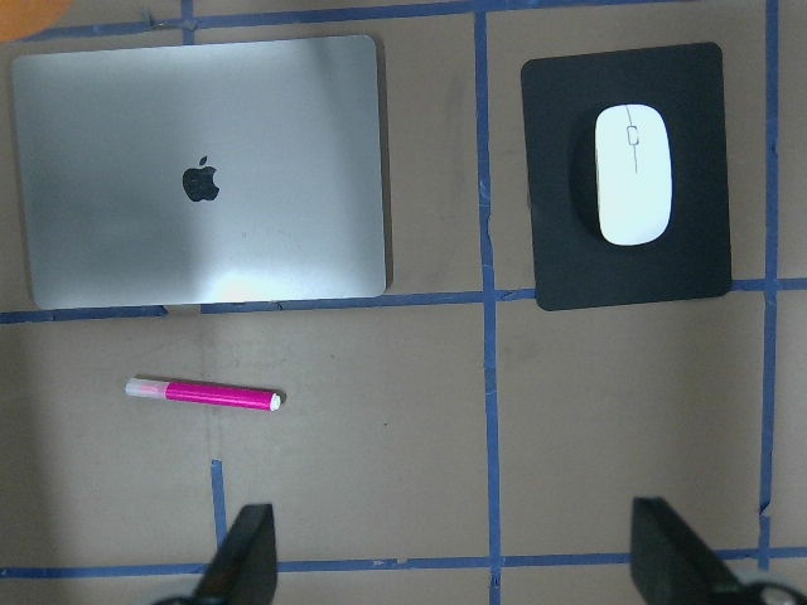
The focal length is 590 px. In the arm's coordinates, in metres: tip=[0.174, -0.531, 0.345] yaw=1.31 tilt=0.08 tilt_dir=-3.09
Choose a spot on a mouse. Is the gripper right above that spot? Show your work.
Mouse: pixel (632, 141)
Where the gripper would land: (433, 359)
Gap right in the picture ≈ 0.159 m
Gap up in the picture ≈ 0.172 m
Picture right, in the arm's axes = (cos(yaw), sin(yaw)) = (cos(1.31), sin(1.31)) = (0.258, 0.966)
Picture up, in the arm's axes = (-sin(yaw), cos(yaw)) = (-0.966, 0.258)
Move = gap right × picture right + gap up × picture up = 0.159 × (0.258, 0.966) + 0.172 × (-0.966, 0.258) = (-0.125, 0.198) m
Goal = tip + move = (0.174, -0.531) + (-0.125, 0.198) = (0.049, -0.333) m
Distance to move = √((-0.125)² + 0.198²) = 0.234 m
Lined up (within 0.02 m)? 0.234 ≥ 0.02, so no
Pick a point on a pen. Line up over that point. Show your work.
Pen: pixel (155, 390)
Where the gripper would land: (433, 359)
Gap right in the picture ≈ -0.238 m
Gap up in the picture ≈ -0.020 m
Picture right, in the arm's axes = (cos(yaw), sin(yaw)) = (cos(1.31), sin(1.31)) = (0.258, 0.966)
Picture up, in the arm's axes = (-sin(yaw), cos(yaw)) = (-0.966, 0.258)
Move = gap right × picture right + gap up × picture up = -0.238 × (0.258, 0.966) + (-0.020) × (-0.966, 0.258) = (-0.042, -0.235) m
Goal = tip + move = (0.174, -0.531) + (-0.042, -0.235) = (0.132, -0.766) m
Distance to move = √((-0.042)² + (-0.235)²) = 0.239 m
Lined up already (within 0.02 m)? 0.239 ≥ 0.02, so no
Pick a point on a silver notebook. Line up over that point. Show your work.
Silver notebook: pixel (208, 173)
Where the gripper would land: (433, 359)
Gap right in the picture ≈ -0.182 m
Gap up in the picture ≈ 0.161 m
Picture right, in the arm's axes = (cos(yaw), sin(yaw)) = (cos(1.31), sin(1.31)) = (0.258, 0.966)
Picture up, in the arm's axes = (-sin(yaw), cos(yaw)) = (-0.966, 0.258)
Move = gap right × picture right + gap up × picture up = -0.182 × (0.258, 0.966) + 0.161 × (-0.966, 0.258) = (-0.202, -0.134) m
Goal = tip + move = (0.174, -0.531) + (-0.202, -0.134) = (-0.028, -0.665) m
Distance to move = √((-0.202)² + (-0.134)²) = 0.242 m
Lined up already (within 0.02 m)? 0.242 ≥ 0.02, so no
